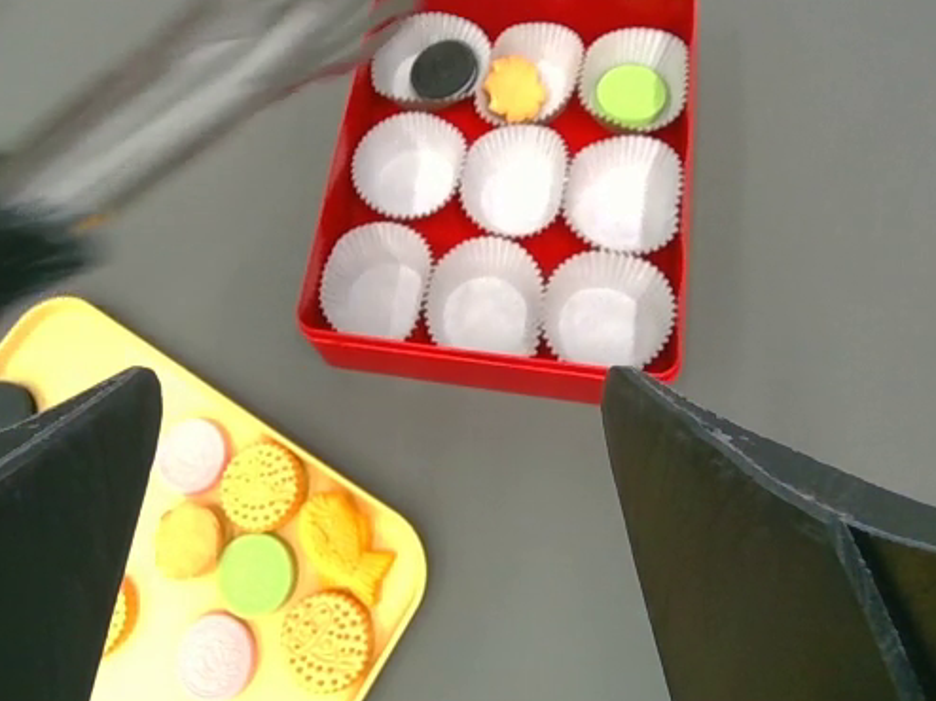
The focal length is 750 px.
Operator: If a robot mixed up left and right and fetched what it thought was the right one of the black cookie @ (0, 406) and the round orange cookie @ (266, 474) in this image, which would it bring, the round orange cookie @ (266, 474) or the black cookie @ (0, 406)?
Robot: the black cookie
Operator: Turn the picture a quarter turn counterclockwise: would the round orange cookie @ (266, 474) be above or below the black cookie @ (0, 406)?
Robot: above
